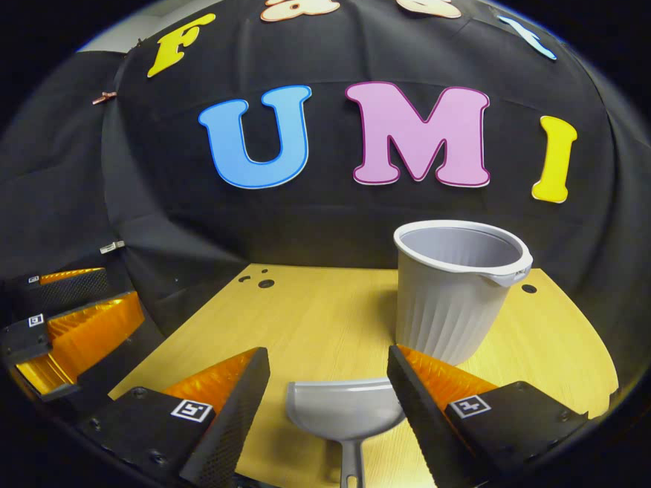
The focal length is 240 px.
what is distance of the bin at pixel <456, 296> to the camera
(a) 0.275 m (b) 0.587 m
a
The bare wooden desktop at pixel <322, 311> is how far from the camera?
(a) 0.302 m (b) 0.575 m
b
Range to pixel <245, 379>?
(a) 0.096 m (b) 0.186 m (c) 0.358 m (d) 0.691 m
a
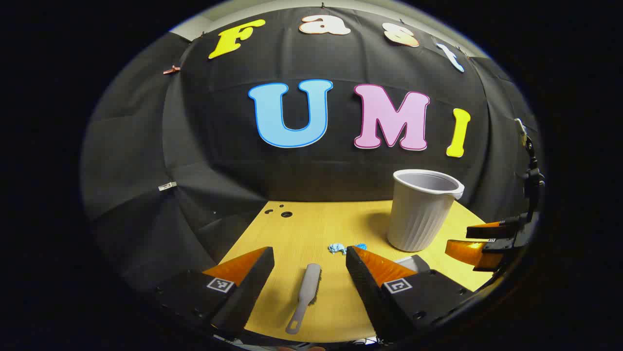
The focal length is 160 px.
what is distance of the wooden desktop at pixel <311, 224> to the camera
(a) 0.949 m (b) 0.608 m (c) 1.481 m
b
Pixel <233, 282> is how far from the camera?
(a) 0.079 m (b) 0.168 m
a
Range to pixel <205, 264>?
(a) 0.394 m (b) 0.575 m
b
